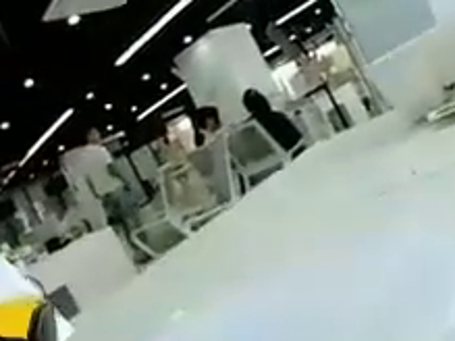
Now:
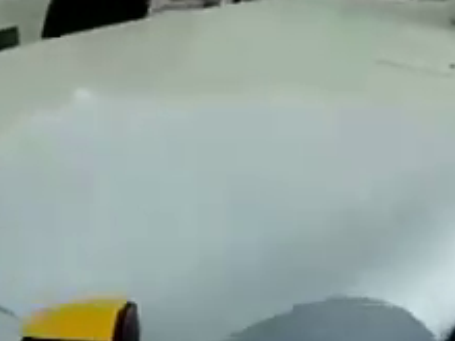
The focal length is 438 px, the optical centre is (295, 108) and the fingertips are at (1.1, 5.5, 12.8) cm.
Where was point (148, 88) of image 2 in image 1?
[225, 288]
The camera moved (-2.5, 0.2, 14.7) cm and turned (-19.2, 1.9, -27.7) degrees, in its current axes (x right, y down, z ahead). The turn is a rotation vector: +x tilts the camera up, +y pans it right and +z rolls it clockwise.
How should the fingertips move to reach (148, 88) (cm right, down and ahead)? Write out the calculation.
Same point in image 1: (225, 288)
Lens distortion: too large to triangulate
Depth ≈ 33.4 cm
Right of the camera ≈ -11.6 cm
Down from the camera ≈ -1.6 cm
Offset = (right, down, depth) − fingertips = (-11.6, -1.6, 33.4) − (1.1, 5.5, 12.8) = (-12.7, -7.1, 20.6) cm
Between the fingers? no
